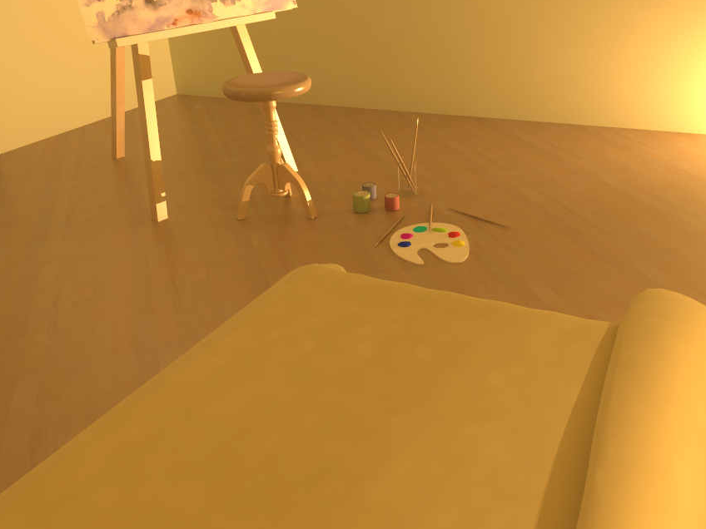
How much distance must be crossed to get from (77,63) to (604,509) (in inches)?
175

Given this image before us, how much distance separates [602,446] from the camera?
3.15 ft

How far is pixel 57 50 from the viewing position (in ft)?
14.4

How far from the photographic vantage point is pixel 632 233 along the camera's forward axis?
272 cm

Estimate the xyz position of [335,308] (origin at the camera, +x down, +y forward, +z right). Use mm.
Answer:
(88, 1456, -34)

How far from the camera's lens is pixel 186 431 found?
3.72ft

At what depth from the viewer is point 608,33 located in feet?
12.4

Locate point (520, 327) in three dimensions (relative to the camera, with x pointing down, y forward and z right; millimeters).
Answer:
(115, 1356, 308)

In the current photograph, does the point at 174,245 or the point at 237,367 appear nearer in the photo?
the point at 237,367

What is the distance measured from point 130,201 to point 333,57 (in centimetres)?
185

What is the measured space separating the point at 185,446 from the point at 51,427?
921 mm

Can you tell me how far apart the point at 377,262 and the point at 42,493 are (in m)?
1.70

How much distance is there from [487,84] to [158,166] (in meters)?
2.03

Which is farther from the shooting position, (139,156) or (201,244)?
(139,156)

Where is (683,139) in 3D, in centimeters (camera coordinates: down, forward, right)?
(-63, 370, 165)

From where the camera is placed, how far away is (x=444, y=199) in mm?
3138

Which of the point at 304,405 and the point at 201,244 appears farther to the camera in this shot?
the point at 201,244

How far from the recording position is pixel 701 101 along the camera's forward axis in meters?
3.70

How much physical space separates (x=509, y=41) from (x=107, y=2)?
2.19m

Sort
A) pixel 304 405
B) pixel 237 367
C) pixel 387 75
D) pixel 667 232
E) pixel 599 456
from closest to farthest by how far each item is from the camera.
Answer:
pixel 599 456, pixel 304 405, pixel 237 367, pixel 667 232, pixel 387 75

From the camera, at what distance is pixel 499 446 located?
1.06m

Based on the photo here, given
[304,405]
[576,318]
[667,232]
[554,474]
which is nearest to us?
[554,474]

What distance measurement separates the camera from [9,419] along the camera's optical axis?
1900 mm
